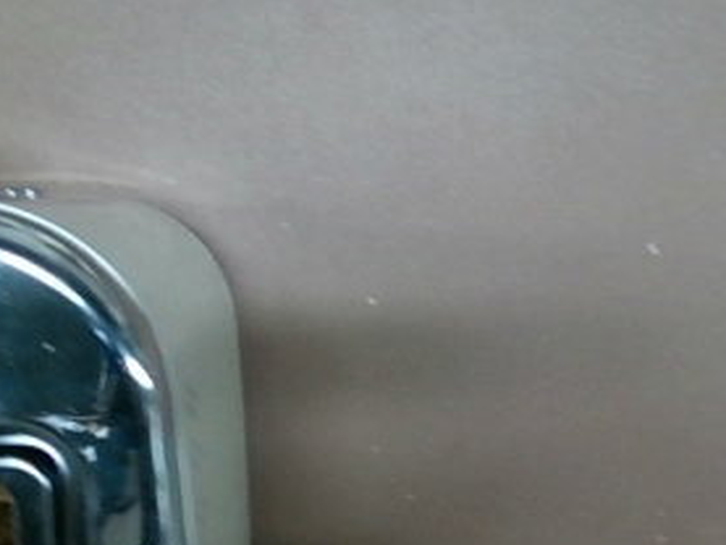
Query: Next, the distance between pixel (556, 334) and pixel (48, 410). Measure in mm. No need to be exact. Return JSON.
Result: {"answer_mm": 233}
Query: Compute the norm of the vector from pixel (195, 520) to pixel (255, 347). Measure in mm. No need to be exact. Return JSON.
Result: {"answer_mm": 165}
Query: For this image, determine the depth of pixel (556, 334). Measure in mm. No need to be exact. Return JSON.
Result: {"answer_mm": 384}
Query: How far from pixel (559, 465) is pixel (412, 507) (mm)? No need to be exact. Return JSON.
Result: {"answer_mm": 58}
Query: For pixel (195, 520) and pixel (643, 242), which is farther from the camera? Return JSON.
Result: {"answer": "pixel (643, 242)"}
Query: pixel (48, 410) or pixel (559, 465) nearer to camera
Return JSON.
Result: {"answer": "pixel (48, 410)"}
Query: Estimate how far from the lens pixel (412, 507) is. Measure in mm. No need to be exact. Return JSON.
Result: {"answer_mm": 386}
